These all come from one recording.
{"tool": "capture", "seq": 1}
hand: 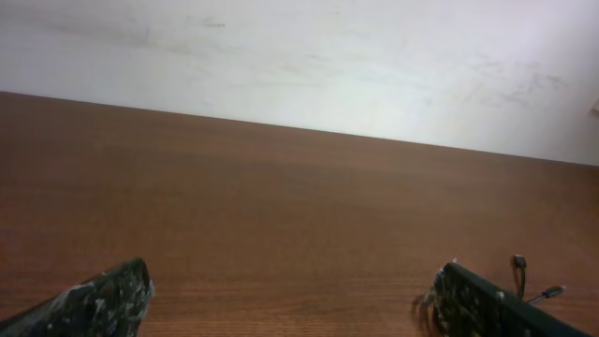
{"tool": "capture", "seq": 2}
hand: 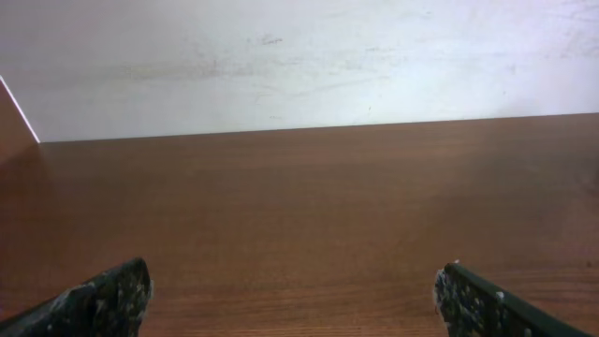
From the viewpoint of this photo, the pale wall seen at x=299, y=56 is 56.2 cm away.
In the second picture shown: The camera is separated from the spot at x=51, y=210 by 43.1 cm.
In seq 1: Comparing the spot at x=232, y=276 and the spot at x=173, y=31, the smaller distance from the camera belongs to the spot at x=232, y=276.
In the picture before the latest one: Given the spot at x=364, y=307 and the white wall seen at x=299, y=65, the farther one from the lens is the white wall seen at x=299, y=65.
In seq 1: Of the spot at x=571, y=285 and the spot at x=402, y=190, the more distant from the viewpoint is the spot at x=402, y=190.
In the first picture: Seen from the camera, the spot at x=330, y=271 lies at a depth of 32.3 cm.
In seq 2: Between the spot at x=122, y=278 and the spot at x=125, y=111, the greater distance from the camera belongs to the spot at x=125, y=111.
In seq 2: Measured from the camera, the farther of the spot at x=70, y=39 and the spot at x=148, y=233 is the spot at x=70, y=39.
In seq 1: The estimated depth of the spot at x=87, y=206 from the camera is 33.5 cm.
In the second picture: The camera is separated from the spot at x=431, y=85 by 58.8 cm.
